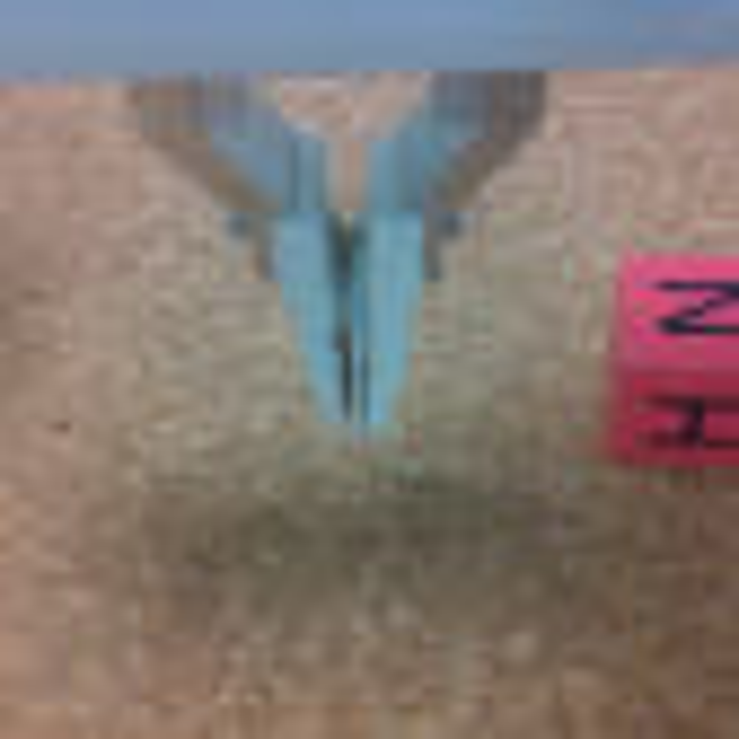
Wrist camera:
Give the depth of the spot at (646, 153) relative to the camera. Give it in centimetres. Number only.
28.8
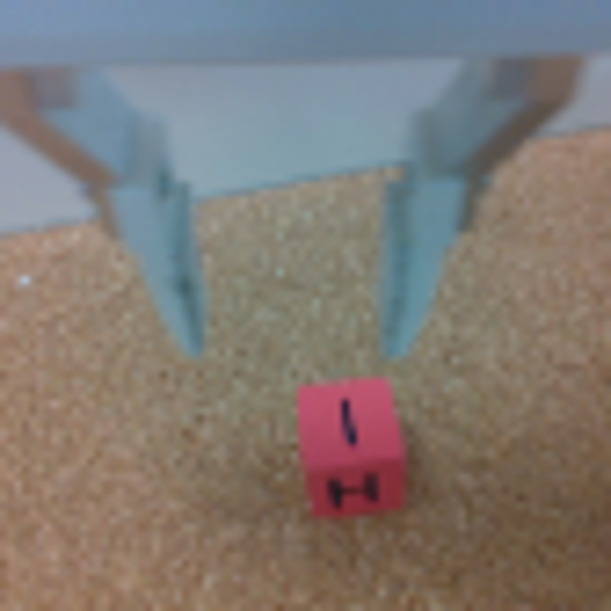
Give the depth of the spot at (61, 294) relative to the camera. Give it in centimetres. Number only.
36.4
